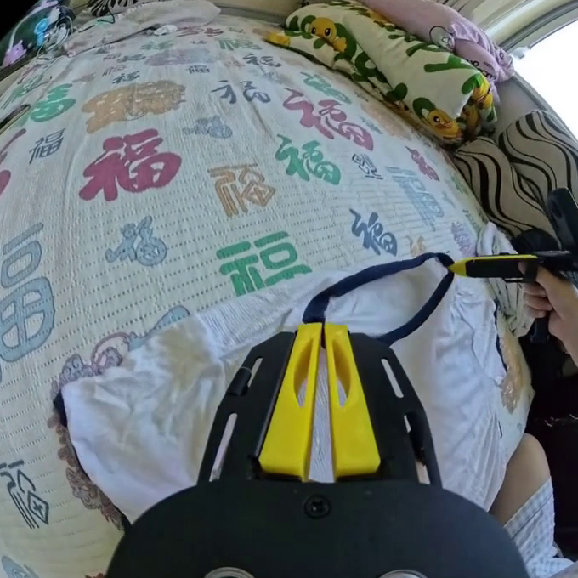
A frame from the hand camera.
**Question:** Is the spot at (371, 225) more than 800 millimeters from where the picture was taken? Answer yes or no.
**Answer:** no

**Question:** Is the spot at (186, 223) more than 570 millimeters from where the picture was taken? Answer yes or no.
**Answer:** no

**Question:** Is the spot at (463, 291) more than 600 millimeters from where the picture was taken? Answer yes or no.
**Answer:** no

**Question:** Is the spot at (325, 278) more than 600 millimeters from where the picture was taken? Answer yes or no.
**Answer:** no

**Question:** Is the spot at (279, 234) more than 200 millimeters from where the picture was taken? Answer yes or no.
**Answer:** yes

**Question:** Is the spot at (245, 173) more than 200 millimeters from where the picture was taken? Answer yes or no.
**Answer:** yes

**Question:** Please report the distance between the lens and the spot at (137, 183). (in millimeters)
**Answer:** 272 millimeters

